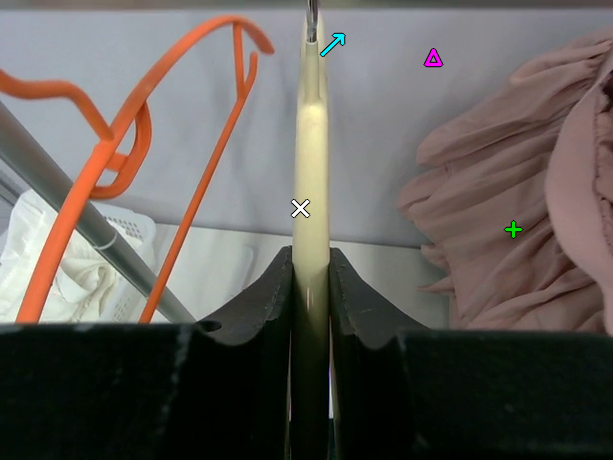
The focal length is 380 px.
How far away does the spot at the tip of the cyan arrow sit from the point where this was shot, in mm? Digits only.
356

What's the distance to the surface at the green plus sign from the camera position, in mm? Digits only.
288

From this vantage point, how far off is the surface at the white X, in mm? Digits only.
135

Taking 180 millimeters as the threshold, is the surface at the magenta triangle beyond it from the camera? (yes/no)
Yes

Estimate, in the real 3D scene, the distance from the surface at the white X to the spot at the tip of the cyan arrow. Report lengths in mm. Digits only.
282

